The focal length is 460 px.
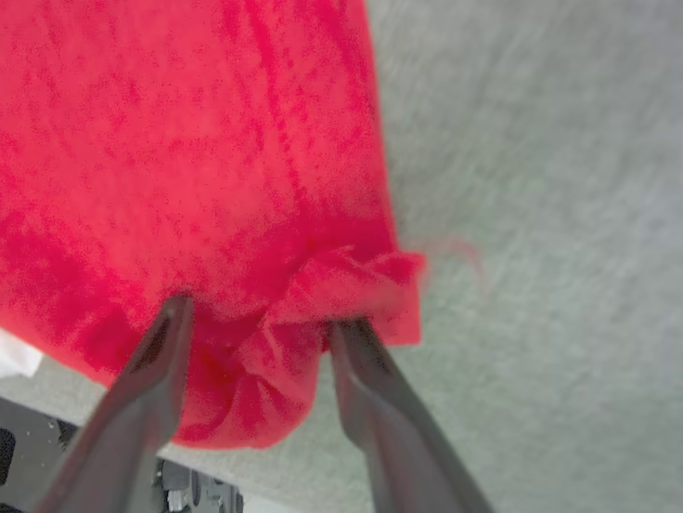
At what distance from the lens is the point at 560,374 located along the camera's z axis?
11.4cm

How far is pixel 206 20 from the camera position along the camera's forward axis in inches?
3.48

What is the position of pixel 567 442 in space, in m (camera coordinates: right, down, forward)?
(0.055, 0.046, 0.119)

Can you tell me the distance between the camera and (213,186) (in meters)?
0.098

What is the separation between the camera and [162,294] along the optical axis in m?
0.106

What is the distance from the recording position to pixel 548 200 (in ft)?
0.335

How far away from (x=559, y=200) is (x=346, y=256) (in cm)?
4.4

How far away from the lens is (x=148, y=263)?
0.104 meters

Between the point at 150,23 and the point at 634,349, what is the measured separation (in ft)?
0.414

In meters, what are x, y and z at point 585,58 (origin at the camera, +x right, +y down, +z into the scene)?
(0.045, -0.037, 0.095)

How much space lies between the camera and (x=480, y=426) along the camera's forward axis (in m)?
0.117

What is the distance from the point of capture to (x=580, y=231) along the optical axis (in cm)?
10.4

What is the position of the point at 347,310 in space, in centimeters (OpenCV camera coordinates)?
(0.1, 1.2, 10.1)

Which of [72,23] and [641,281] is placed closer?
[72,23]

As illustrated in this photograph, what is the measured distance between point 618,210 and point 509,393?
4.6cm

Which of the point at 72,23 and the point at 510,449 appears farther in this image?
the point at 510,449

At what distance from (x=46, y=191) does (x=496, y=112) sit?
10.1 cm

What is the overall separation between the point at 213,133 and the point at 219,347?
5.3 cm

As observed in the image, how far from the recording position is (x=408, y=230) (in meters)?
0.103

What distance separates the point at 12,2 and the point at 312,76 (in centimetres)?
6.5
